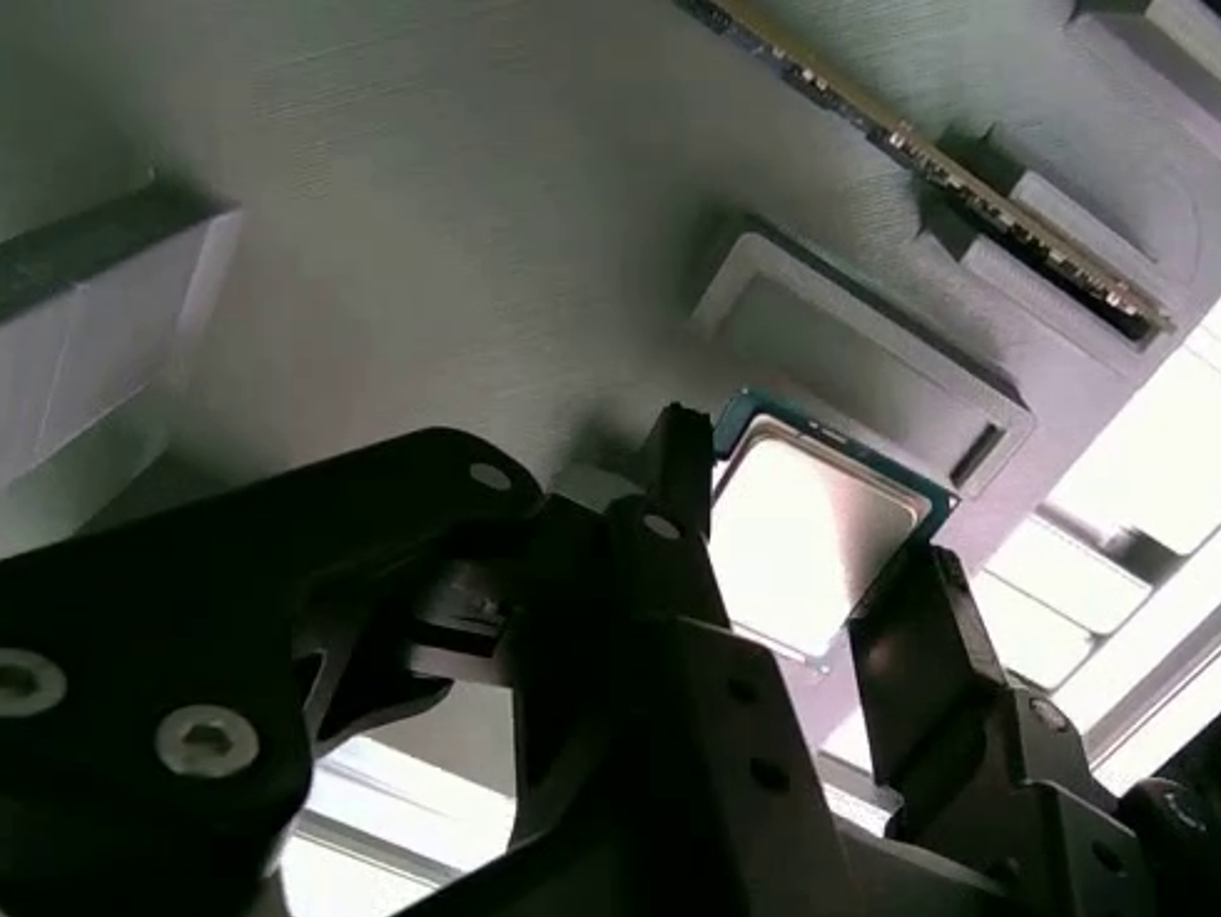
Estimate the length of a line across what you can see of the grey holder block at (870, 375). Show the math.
True size ~ 5.7 cm
Edge pixels: (713, 275), (1005, 461)
Size in pixels = sqrt((1005 - 713)**2 + (461 - 275)**2) = 346 px
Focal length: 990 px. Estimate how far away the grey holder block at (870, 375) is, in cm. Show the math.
Depth = focal length * true size / size in pixels = 990 * 5.7 / 346 = 16.3 cm
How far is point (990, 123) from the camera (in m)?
0.15
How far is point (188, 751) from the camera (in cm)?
6.5
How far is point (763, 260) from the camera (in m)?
0.15
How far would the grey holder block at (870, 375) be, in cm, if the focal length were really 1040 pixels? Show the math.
Depth = focal length * true size / size in pixels = 1040 * 5.7 / 346 = 17.1 cm
